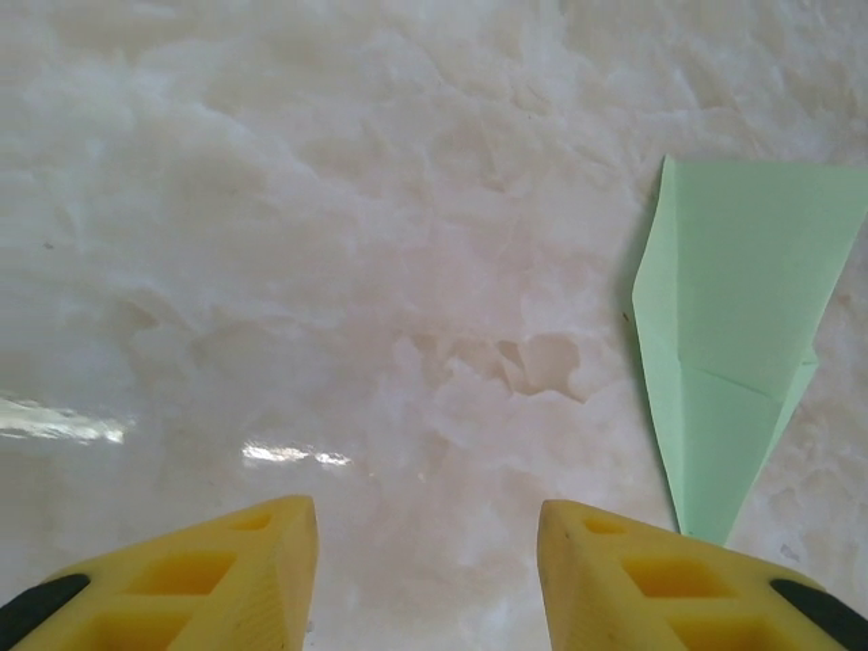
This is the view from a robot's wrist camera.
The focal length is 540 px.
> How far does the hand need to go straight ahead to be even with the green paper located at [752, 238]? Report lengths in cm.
~17.4 centimeters
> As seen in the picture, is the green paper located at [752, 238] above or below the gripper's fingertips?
above
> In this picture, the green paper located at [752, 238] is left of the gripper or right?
right
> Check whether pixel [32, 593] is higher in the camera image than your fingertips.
no
